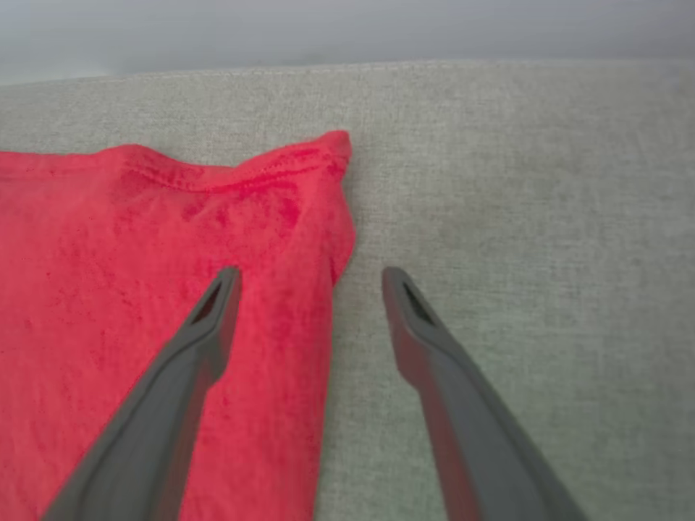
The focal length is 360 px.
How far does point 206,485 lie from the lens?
0.128 metres

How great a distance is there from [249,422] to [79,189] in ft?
0.500

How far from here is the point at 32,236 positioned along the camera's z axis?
16.6cm

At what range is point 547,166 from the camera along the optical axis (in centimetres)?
17.1

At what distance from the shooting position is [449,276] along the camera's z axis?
0.154 m

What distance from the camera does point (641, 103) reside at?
17.4 cm

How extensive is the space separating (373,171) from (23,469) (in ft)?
0.694

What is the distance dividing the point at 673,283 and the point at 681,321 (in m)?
0.015

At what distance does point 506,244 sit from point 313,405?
10.4 centimetres

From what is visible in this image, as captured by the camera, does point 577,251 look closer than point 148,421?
No

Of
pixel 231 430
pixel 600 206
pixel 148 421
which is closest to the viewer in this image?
pixel 148 421

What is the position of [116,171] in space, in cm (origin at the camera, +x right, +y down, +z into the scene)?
(-12.2, -4.7, 17.4)

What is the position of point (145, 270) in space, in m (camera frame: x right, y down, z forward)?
(-0.096, 0.005, 0.158)

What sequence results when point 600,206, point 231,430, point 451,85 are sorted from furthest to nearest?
1. point 451,85
2. point 600,206
3. point 231,430

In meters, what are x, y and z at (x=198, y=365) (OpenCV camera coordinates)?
(-0.032, 0.022, 0.072)

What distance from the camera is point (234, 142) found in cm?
19.4

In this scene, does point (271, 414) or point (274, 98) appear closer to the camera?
point (271, 414)

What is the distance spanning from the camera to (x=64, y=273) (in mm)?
159

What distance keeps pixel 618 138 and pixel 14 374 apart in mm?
302

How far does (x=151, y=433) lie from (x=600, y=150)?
0.667 feet

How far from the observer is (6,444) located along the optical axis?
13.8 centimetres

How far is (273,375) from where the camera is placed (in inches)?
5.47

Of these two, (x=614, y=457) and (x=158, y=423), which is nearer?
(x=158, y=423)
